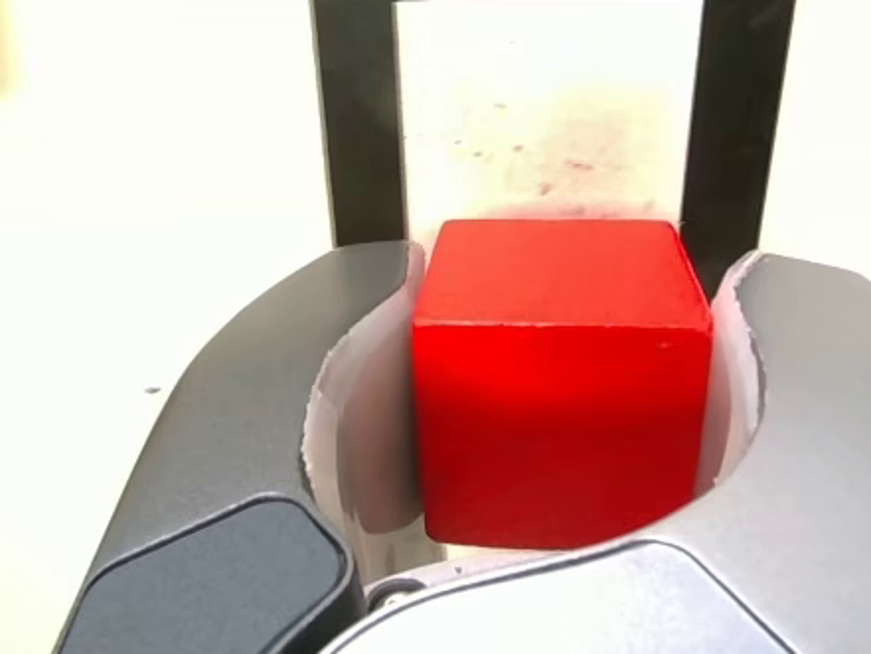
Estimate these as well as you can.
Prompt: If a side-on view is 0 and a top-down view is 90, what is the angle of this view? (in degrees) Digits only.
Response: 63

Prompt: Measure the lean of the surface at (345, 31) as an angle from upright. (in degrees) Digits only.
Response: 89

